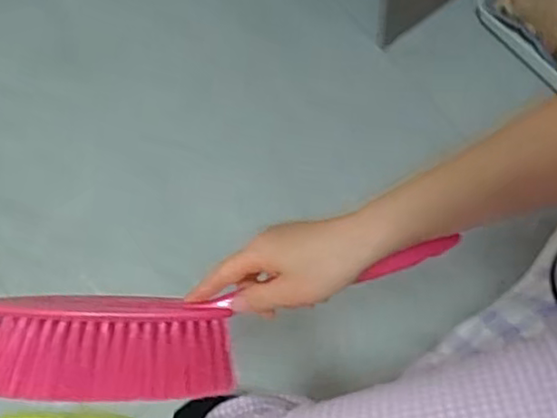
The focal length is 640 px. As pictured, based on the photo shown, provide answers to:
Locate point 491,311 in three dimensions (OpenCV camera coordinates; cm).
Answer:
(20.2, 9.7, 58.8)

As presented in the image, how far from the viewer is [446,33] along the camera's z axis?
1.207 meters

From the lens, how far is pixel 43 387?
474 millimetres

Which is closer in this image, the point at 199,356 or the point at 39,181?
the point at 199,356

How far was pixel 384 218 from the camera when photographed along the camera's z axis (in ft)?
1.441

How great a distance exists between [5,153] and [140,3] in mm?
409

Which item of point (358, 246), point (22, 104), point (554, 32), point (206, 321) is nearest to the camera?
point (358, 246)

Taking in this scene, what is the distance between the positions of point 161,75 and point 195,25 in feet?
0.475

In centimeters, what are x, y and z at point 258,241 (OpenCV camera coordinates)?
(-1.4, 2.4, 46.6)

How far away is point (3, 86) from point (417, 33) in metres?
0.794

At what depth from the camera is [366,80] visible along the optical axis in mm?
1287

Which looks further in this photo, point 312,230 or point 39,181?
point 39,181

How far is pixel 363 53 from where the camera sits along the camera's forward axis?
49.35 inches

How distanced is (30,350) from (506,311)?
40.5 centimetres

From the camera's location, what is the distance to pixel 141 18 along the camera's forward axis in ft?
4.519

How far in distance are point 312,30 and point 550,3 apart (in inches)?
18.62

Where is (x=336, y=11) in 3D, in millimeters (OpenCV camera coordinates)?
(122, -414, 1354)

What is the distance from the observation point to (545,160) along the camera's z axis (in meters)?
0.414

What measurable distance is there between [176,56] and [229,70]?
4.38 inches

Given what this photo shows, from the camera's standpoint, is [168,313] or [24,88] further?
[24,88]

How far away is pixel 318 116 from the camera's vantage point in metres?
1.343

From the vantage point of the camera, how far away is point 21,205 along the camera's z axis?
1277mm

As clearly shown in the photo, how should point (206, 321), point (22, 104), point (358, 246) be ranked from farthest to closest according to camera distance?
point (22, 104), point (206, 321), point (358, 246)
